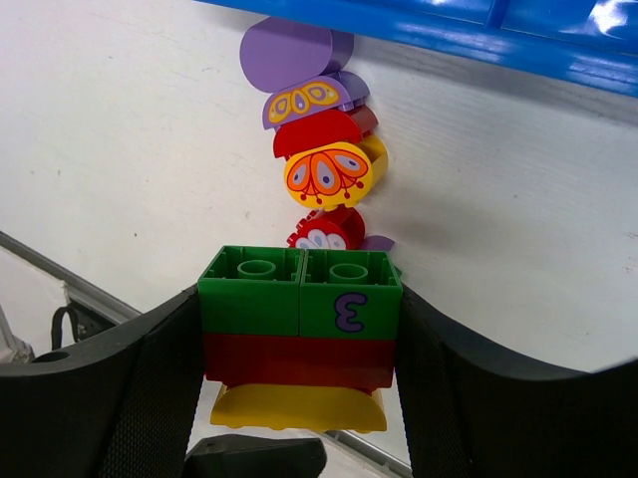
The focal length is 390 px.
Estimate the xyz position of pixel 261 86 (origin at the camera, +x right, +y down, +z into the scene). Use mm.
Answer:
(-35, -98, 239)

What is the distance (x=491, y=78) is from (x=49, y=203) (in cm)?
49.4

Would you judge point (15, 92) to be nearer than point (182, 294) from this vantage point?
No

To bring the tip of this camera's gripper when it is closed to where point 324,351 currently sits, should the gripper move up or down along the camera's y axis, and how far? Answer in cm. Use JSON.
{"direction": "down", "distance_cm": 1.8}

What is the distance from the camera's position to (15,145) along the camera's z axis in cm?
44.4

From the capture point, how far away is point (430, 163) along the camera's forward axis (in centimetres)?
24.7

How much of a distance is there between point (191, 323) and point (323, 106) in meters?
0.16

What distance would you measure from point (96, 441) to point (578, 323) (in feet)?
0.91

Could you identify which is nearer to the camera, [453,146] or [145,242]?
[453,146]

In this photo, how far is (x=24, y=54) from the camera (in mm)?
367

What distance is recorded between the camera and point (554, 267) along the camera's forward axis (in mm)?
241

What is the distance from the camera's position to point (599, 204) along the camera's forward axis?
0.22 metres

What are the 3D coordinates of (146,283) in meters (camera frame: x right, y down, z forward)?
(-0.201, 0.045, 0.452)

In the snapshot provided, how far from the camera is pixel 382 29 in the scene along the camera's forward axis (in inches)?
5.76

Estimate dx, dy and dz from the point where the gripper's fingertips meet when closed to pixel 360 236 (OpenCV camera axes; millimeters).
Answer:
(36, -22, 133)

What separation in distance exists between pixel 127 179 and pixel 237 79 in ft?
0.58

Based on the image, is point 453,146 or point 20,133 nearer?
point 453,146

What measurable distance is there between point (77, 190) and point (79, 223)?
4.9 cm

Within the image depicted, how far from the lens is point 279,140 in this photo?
0.25m

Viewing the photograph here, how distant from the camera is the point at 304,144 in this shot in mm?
244

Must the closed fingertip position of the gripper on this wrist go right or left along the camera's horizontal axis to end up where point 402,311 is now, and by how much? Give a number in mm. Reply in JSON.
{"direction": "right", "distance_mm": 32}

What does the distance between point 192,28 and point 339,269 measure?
0.777 feet

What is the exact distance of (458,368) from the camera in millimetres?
74

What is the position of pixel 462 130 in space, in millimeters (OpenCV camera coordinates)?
(84, -67, 230)

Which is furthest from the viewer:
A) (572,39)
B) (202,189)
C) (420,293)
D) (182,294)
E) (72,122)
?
(72,122)

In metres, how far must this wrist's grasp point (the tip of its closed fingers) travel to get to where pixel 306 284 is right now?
0.03

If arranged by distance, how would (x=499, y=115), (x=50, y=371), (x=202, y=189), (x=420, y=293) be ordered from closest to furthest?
1. (x=50, y=371)
2. (x=499, y=115)
3. (x=420, y=293)
4. (x=202, y=189)
